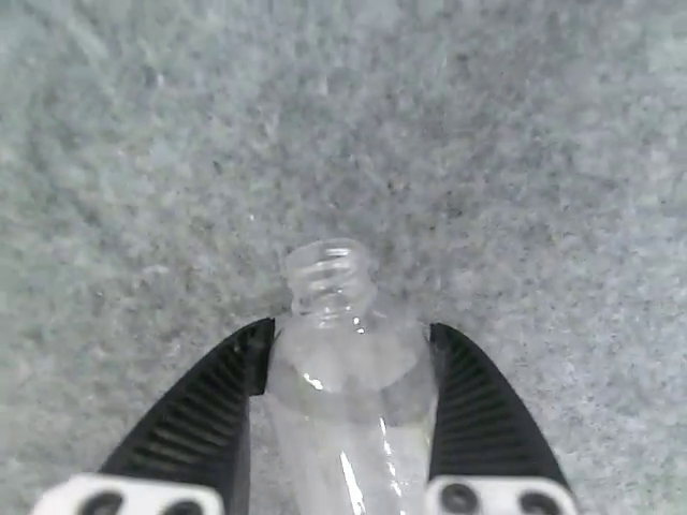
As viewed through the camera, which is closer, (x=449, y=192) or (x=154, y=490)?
(x=154, y=490)

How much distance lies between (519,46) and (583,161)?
3.7cm

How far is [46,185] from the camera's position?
124mm

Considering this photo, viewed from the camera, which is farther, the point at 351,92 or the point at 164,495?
the point at 351,92

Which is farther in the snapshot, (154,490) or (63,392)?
(63,392)

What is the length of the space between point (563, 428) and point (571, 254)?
5.9cm

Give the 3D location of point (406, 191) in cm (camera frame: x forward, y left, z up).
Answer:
(13.4, -1.5, 1.9)

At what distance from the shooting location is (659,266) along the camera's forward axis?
149mm

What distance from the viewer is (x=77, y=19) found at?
0.379 ft

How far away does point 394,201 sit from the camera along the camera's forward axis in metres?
0.135

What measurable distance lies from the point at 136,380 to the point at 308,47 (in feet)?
0.339

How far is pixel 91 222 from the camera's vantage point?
127mm

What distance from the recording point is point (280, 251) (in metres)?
0.135

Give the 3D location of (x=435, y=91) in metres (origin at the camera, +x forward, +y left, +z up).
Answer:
(0.129, -0.022, 0.044)

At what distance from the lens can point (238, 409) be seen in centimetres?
9.8

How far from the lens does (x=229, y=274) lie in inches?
5.31

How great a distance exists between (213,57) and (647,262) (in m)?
0.138

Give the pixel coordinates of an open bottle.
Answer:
(344, 365)
